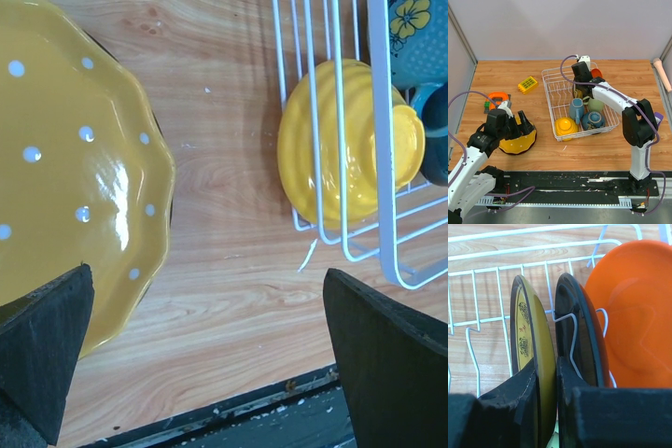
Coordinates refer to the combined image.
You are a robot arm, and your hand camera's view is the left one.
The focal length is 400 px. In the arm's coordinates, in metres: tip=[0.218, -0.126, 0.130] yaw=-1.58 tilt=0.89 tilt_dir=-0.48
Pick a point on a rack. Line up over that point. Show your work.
Rack: at (382, 140)
Where the gripper would land: (123, 238)
Offset right in the image ≈ 0.104 m
Offset up in the image ≈ 0.056 m
Image right, in the arm's axes = (cos(yaw), sin(yaw)) = (cos(-1.58), sin(-1.58)) = (-0.009, -1.000)
Image up, in the arm's axes = (-sin(yaw), cos(yaw)) = (1.000, -0.009)
Move = offset right · image right + offset up · image up = 0.104 · (-0.009, -1.000) + 0.056 · (1.000, -0.009) = (0.055, -0.105) m
Goal = tip + move = (0.218, -0.126) + (0.055, -0.105) = (0.273, -0.231) m
Distance to move = √(0.055² + (-0.105)²) = 0.119 m
Lined up before the move (within 0.02 m)? 0.119 ≥ 0.02, so no
